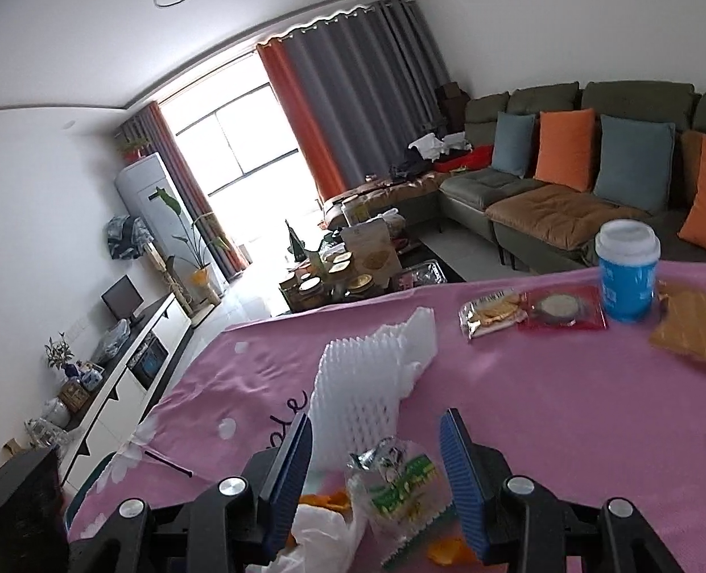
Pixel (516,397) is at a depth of 20.7 centimeters.
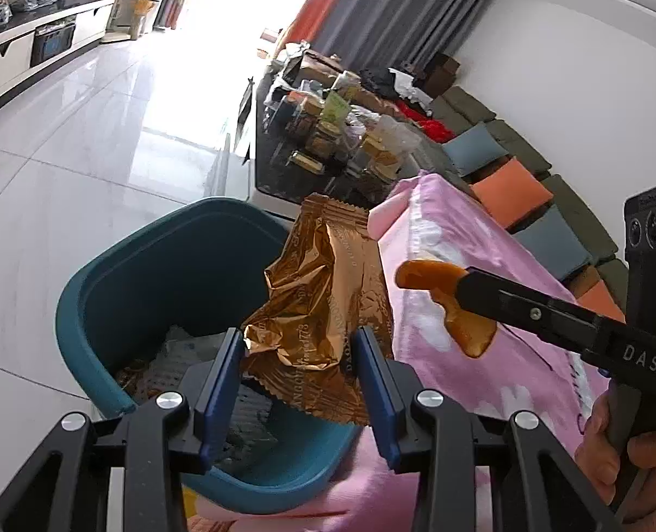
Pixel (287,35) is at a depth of 268.4 centimeters.
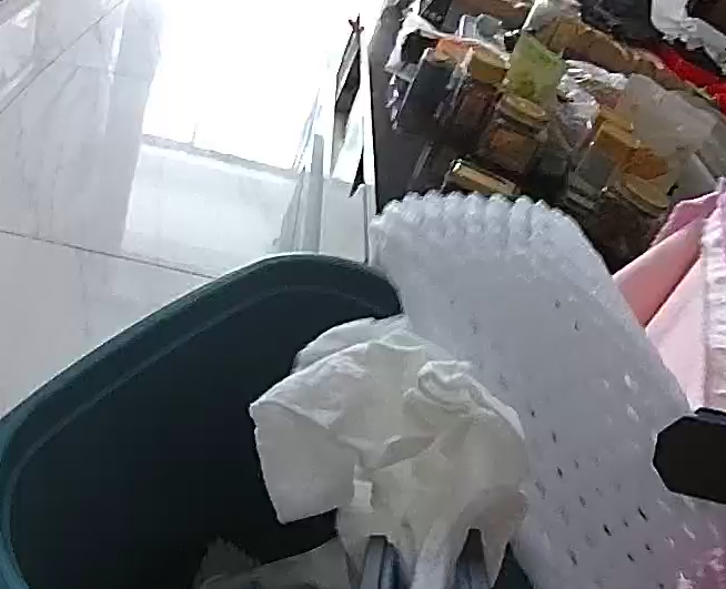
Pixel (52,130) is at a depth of 147.6 centimeters.
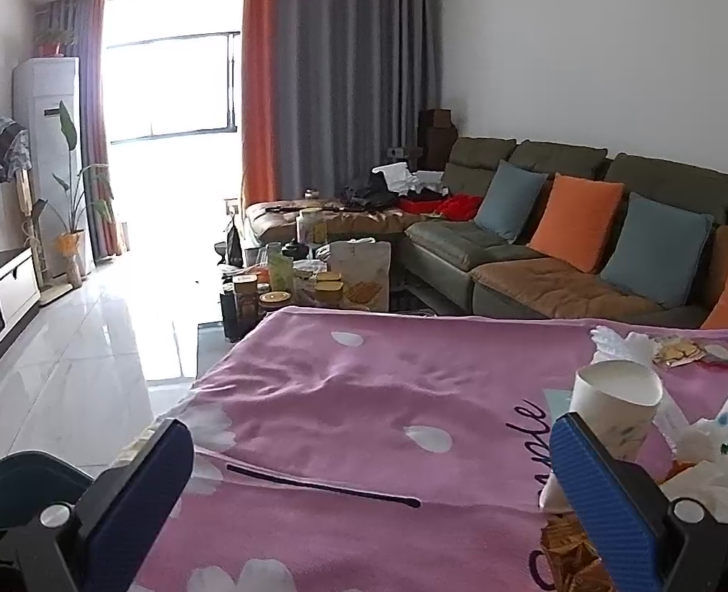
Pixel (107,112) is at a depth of 292.9 centimeters.
